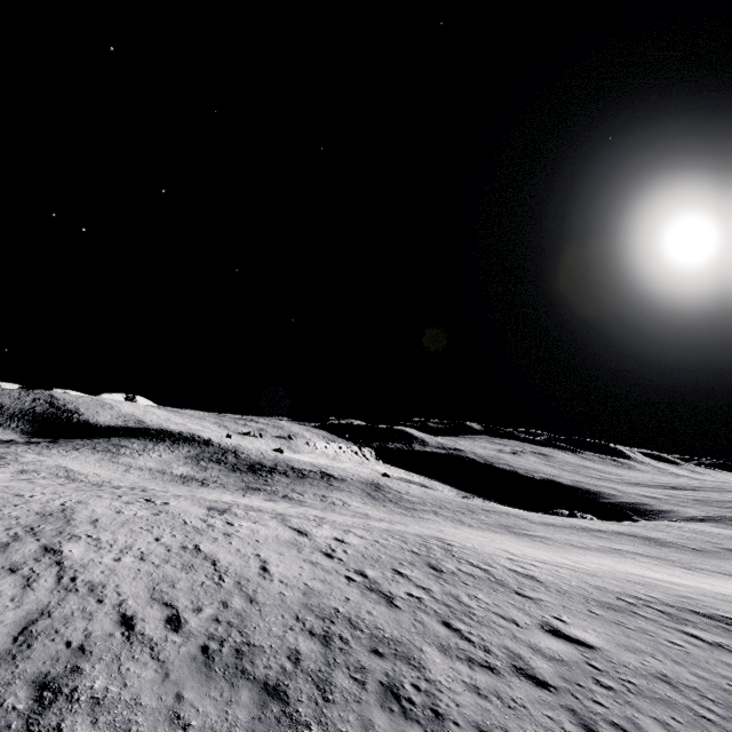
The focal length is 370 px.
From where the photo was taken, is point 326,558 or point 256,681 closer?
point 256,681

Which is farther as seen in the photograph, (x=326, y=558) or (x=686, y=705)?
(x=326, y=558)

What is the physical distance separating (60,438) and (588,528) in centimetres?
10062

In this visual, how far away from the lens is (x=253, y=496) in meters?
41.6

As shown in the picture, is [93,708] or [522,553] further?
[522,553]

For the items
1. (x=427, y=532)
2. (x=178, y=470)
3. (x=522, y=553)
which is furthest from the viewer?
(x=178, y=470)

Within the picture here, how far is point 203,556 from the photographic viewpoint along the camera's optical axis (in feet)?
42.4

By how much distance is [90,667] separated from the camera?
718 centimetres

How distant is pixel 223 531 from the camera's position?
1611 cm

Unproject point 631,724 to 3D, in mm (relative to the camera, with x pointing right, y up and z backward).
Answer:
(5673, -7650, -7809)

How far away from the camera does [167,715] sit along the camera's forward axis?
6.40m

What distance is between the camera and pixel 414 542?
20172 millimetres

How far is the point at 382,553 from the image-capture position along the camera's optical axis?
16.6m

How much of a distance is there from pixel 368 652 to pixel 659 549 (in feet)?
161

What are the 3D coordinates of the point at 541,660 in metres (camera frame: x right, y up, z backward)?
(4.64, -7.78, -9.66)

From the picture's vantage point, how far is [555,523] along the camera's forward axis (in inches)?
2029

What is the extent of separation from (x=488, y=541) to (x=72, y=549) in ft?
92.5

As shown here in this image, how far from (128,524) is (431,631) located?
41.8 feet

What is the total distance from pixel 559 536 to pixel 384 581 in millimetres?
37688

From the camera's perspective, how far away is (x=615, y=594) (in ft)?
52.9

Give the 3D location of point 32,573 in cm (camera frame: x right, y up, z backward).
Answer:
(-913, -569, -1002)

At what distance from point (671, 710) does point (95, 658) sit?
41.7ft

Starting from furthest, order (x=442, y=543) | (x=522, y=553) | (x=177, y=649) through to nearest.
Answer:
1. (x=522, y=553)
2. (x=442, y=543)
3. (x=177, y=649)
